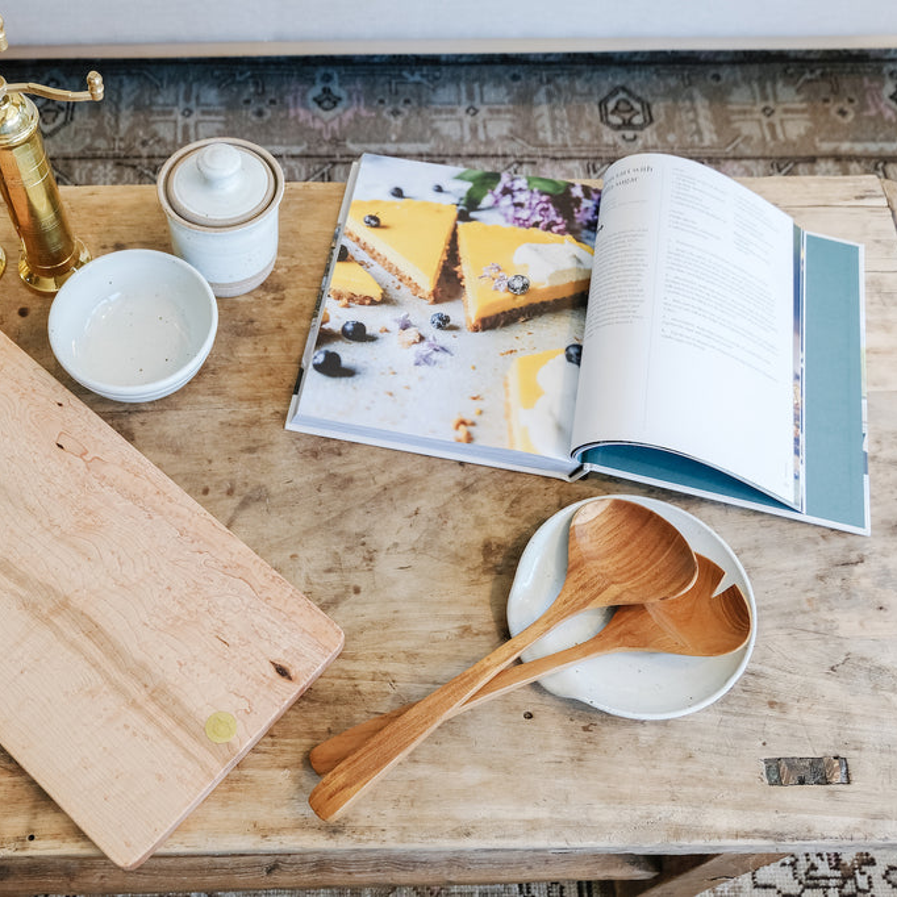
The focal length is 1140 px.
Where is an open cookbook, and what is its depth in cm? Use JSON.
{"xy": [597, 332], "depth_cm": 86.3}
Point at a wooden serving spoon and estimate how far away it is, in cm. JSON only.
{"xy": [620, 631], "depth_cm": 78.5}
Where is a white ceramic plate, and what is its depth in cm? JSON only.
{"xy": [633, 668], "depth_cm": 78.2}
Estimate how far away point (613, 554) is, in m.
0.802
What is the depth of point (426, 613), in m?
0.802
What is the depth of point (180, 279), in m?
0.867
